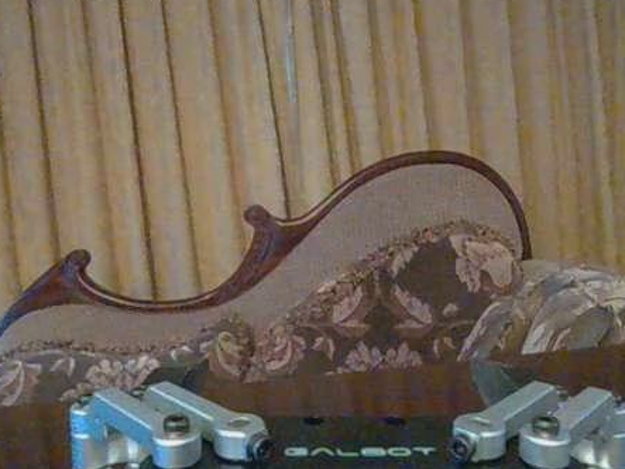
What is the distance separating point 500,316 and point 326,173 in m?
1.155

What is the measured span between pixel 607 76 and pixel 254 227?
155.3cm

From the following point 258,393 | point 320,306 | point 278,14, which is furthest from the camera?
point 278,14

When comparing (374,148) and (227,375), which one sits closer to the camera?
(227,375)

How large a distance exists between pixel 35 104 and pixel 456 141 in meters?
1.660

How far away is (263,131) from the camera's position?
213.9 centimetres

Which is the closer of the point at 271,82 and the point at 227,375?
the point at 227,375

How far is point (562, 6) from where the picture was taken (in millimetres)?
2174

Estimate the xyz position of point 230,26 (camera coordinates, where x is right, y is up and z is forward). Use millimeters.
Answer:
(-315, 806, 2135)

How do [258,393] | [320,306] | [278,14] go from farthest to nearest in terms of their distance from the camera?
[278,14]
[320,306]
[258,393]

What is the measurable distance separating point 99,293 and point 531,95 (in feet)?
5.771

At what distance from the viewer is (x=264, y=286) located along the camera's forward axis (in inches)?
65.11

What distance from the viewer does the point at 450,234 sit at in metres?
1.402

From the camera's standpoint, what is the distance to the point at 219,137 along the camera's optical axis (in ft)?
7.092

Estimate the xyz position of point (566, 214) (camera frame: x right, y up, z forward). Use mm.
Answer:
(1028, 80, 2225)

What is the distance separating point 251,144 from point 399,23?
2.470ft

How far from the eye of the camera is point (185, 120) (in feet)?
7.090

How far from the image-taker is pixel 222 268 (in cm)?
220.8

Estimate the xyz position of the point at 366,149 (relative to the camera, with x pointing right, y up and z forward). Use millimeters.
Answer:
(212, 334, 2189)

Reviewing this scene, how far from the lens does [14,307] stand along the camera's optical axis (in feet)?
5.480

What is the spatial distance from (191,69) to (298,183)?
0.607m

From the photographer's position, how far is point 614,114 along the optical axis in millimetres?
2184

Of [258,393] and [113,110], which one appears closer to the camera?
[258,393]
